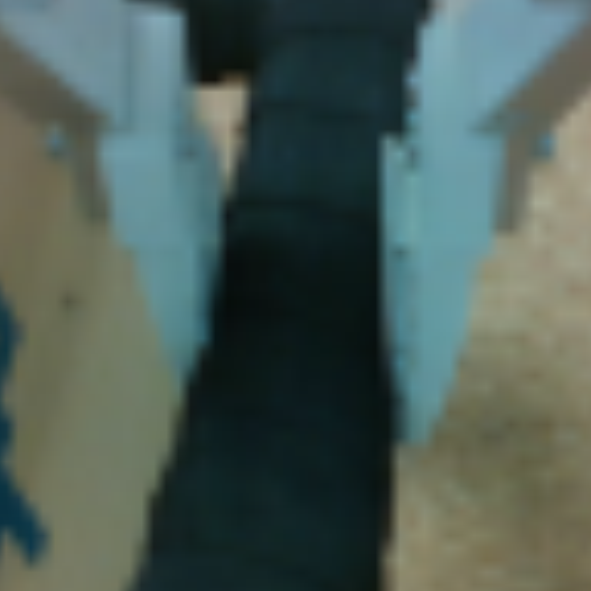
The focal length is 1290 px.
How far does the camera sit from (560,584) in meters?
0.308

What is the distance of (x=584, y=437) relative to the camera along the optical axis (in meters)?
0.333

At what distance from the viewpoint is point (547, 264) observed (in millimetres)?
373

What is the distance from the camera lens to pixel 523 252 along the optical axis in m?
0.378

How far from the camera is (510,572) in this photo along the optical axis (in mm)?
313

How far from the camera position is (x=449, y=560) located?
0.319 m

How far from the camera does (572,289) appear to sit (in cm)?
36.5

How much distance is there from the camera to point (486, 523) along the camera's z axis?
32.3 cm

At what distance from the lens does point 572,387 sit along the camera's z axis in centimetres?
34.4
